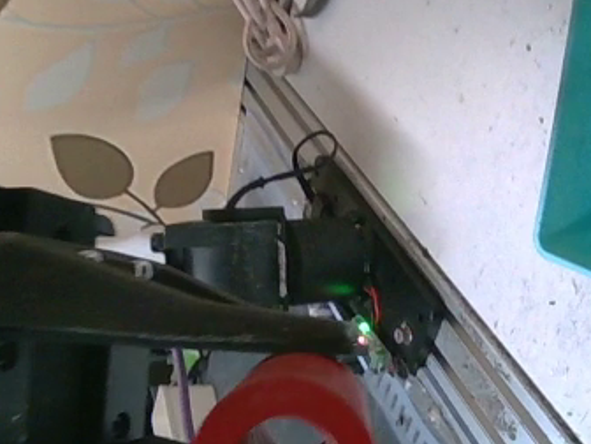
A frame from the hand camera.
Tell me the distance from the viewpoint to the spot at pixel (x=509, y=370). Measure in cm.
37.7
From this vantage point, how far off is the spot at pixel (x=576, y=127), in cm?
24.2
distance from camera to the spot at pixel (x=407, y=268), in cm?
45.8
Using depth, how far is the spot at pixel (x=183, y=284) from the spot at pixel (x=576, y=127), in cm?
15.0
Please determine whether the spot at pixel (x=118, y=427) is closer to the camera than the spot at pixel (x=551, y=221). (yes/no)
yes
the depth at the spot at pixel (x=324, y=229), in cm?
49.5
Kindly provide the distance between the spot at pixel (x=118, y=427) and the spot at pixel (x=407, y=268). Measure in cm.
28.8
